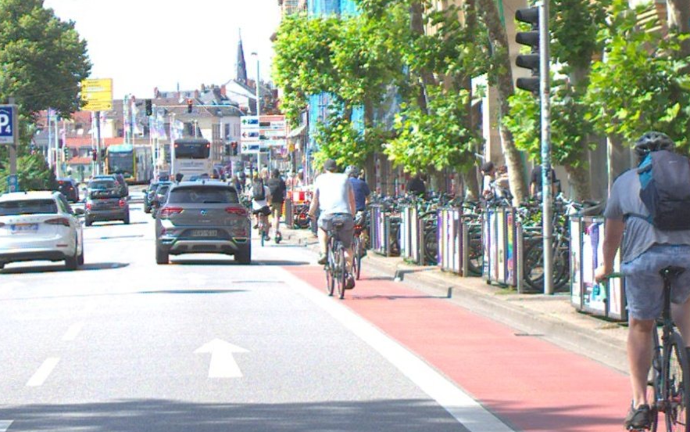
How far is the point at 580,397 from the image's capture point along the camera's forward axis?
1795 centimetres

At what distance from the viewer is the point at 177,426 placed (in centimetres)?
1578

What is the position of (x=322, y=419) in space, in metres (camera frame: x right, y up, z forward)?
(-0.14, -1.23, 16.29)

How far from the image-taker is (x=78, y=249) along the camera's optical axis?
158ft

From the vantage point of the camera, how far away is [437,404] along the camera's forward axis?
17.7 metres

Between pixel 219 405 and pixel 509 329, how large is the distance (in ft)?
31.0

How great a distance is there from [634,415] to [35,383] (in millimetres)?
5207

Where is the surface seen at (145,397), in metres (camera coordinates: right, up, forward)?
(-1.36, -1.23, 18.23)

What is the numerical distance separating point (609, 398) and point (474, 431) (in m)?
2.65

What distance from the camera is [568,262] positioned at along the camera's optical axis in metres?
31.6

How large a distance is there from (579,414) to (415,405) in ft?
4.10

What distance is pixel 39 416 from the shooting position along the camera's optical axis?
55.0 feet

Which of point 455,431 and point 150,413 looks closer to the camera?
point 455,431

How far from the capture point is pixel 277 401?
58.3ft

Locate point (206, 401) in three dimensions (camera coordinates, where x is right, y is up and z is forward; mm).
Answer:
(-921, -1220, 17777)

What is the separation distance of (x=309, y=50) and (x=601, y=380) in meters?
54.7

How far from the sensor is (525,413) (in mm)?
16626

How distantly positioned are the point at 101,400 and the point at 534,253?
50.0ft

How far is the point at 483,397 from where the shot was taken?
1801cm
